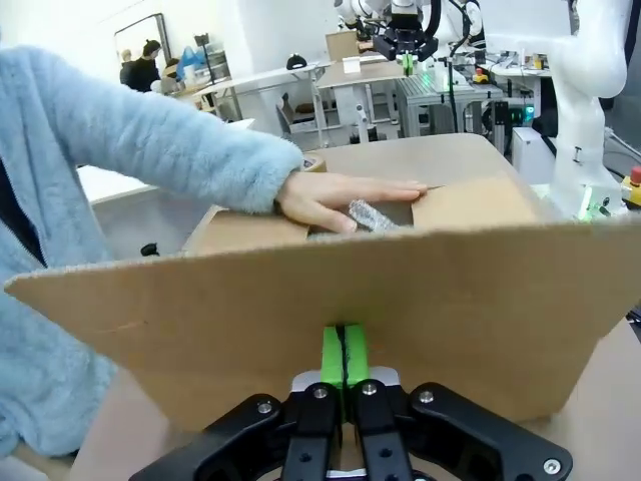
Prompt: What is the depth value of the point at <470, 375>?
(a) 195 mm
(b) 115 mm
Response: a

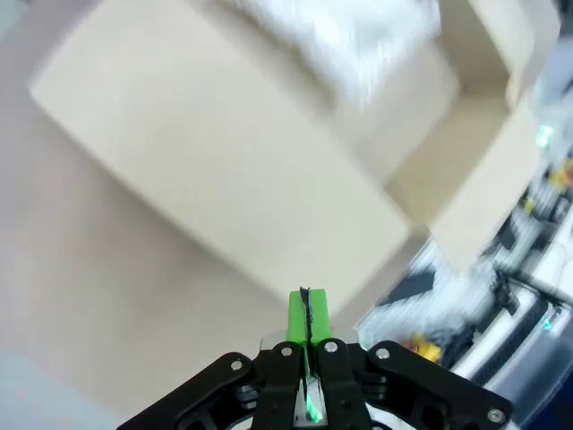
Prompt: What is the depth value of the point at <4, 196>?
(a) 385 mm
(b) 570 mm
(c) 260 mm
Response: c

